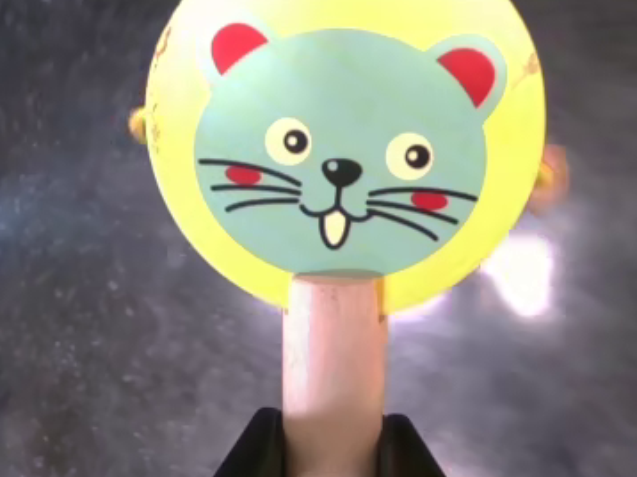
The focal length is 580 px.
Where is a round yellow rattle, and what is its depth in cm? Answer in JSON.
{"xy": [340, 118], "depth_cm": 7.8}
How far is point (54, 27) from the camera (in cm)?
21.5
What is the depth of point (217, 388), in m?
0.244
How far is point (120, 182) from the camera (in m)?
0.227
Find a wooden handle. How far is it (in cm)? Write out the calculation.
Location: (335, 333)
Edge pixels: (283, 416), (381, 416)
Size in the image = 381 − 283 = 98 px
Physical size ≈ 1.4 cm
Distance from the camera = focal length × physical size / size in the image = 580 × 1.4 / 98 = 8.3 cm
